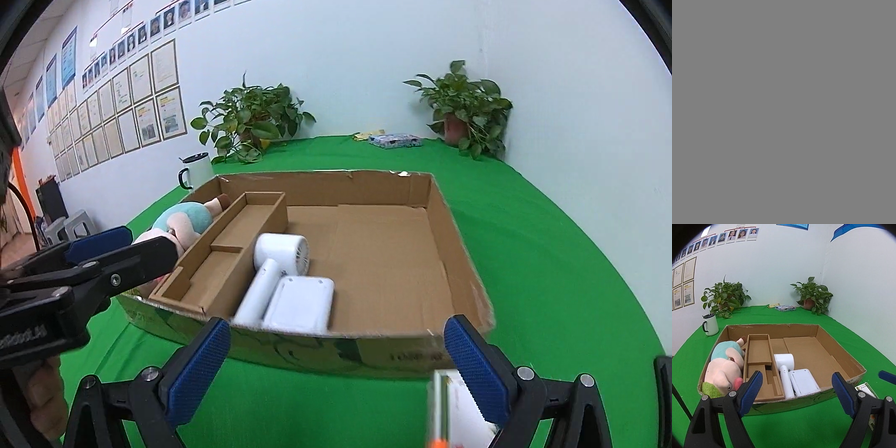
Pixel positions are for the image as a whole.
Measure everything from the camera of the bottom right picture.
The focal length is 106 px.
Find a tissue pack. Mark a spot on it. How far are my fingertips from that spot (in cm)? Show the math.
Where the fingertips would meet: at (797, 370), depth ≈ 13.1 cm
Tissue pack: at (785, 307), depth ≈ 99.4 cm
Forward = object depth - fingertip depth = 99.4 - 13.1 = 86.3 cm
Right of the fingertips ≈ -11.1 cm
Down from the fingertips ≈ -38.0 cm
Distance = √(forward² + right² + down²) = √(86.3² + (-11.1)² + (-38.0)²) = 94.9 cm
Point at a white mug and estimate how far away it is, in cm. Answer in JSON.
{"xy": [710, 324], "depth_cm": 42.9}
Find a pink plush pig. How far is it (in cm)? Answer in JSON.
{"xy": [725, 370], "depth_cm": 17.8}
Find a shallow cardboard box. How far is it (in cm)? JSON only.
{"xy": [847, 360], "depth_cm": 34.5}
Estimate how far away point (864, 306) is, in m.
0.646
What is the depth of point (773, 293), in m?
1.119
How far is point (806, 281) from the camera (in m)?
1.145
